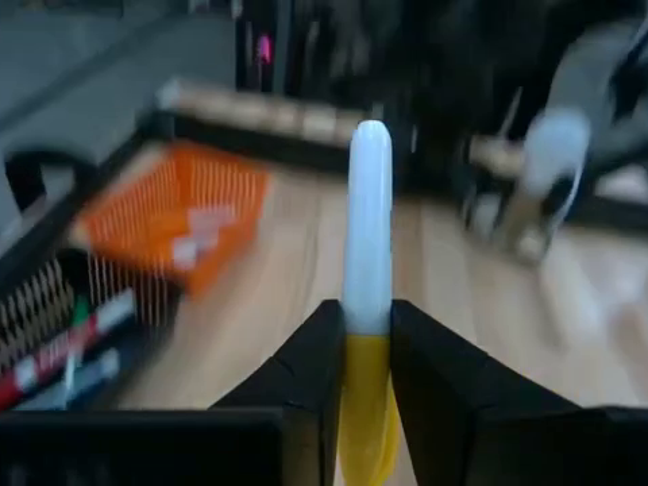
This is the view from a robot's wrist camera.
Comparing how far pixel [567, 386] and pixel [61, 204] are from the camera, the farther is pixel [61, 204].
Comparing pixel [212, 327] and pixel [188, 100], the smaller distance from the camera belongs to pixel [212, 327].
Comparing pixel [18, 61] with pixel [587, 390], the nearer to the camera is pixel [587, 390].
